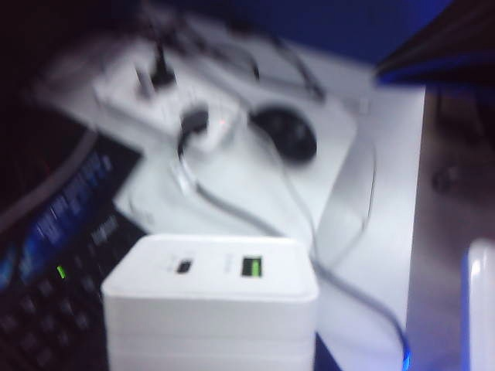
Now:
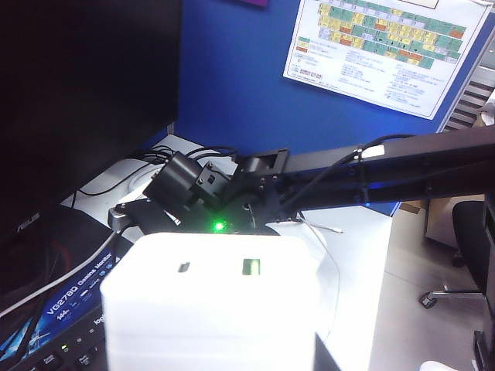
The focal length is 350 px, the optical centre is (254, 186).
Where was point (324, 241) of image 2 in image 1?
[352, 120]
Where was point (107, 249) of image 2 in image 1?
[92, 152]
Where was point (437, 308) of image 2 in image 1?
[450, 185]
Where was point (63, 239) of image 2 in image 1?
[35, 145]
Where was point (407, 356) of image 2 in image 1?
[421, 233]
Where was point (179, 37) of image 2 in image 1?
out of view
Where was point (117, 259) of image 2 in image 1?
[109, 163]
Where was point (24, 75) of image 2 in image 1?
out of view
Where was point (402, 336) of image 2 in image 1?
[415, 215]
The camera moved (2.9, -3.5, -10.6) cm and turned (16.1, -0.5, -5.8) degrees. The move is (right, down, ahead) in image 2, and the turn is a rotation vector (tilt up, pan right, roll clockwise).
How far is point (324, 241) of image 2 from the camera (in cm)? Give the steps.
Match in image 1: (352, 120)
Lens distortion: small
Without the rotation = (352, 120) rotated by (-16.1, 0.5, 5.8) degrees = (356, 229)
Parallax in x = 356 − 324 = 32 px
Pixels from centre = 356 − 254 = 102 px
Depth = (focal length × move right − pixels from centre × move ahead) ÷ parallax = (350 × 2.9 − 102 × (-10.6)) ÷ 32 = (1015 − (-1081.2)) ÷ 32 = 2096.2 ÷ 32 = 65.5 cm
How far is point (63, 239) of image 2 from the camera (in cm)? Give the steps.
Match in image 1: (35, 145)
Lens distortion: small
Without the rotation = (35, 145) rotated by (-16.1, 0.5, 5.8) degrees = (40, 222)
Parallax in x = 40 − 63 = -23 px
Pixels from centre = 40 − 254 = -214 px
Depth = (focal length × move right − pixels from centre × move ahead) ÷ parallax = (350 × 2.9 − (-214) × (-10.6)) ÷ (-23) = (1015 − 2268.4) ÷ (-23) = -1253.4 ÷ (-23) = 54.5 cm
